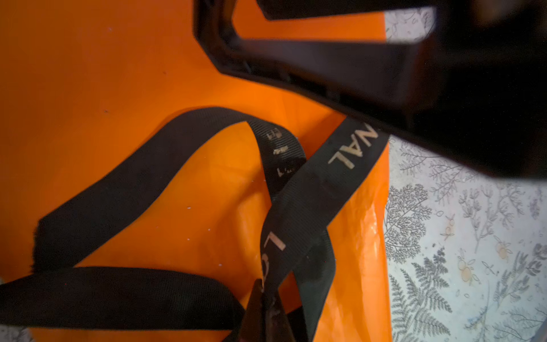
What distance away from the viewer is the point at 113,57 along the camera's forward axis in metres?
0.091

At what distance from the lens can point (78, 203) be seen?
0.293 feet

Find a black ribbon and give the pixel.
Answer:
[313,189]

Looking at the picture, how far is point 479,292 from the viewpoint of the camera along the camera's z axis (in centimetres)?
18.4

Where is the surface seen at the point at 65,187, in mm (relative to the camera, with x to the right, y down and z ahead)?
(-96, 3, 91)

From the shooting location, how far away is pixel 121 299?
0.084m

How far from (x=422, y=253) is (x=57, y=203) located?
0.254 metres

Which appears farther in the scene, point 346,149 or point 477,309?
point 477,309

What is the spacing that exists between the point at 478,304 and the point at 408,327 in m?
0.088

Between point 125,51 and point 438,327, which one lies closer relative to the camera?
point 125,51

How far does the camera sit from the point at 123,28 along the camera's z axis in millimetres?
90

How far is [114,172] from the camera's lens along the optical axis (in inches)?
3.67

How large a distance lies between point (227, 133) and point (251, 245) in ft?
0.181

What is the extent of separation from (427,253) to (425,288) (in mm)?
28

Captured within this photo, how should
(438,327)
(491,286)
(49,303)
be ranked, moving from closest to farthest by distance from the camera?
(49,303), (438,327), (491,286)

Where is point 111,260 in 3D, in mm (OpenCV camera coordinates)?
(-73, 36, 90)

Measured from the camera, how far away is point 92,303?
0.264ft

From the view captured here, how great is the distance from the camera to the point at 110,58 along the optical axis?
0.298ft
